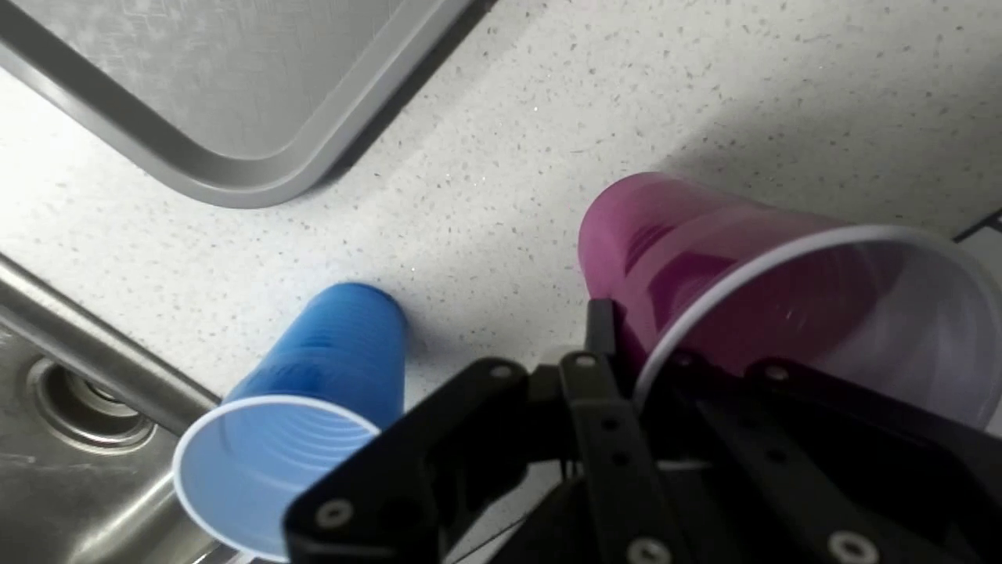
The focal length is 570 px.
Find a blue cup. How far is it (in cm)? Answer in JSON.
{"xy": [318, 398], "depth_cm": 20.6}
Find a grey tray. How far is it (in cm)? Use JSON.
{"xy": [231, 88], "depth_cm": 26.2}
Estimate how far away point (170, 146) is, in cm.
26.6
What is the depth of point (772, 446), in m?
0.094
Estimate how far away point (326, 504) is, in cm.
8.8
